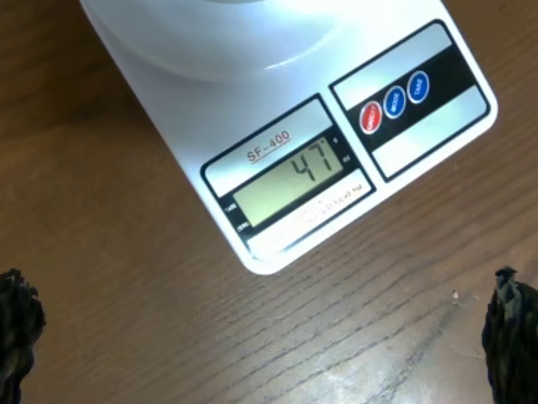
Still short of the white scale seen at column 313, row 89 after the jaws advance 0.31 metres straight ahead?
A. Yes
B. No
B.
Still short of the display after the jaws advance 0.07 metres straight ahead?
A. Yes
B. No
A.
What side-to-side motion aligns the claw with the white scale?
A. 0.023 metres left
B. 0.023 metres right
B.
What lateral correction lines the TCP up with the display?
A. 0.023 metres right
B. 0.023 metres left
A.
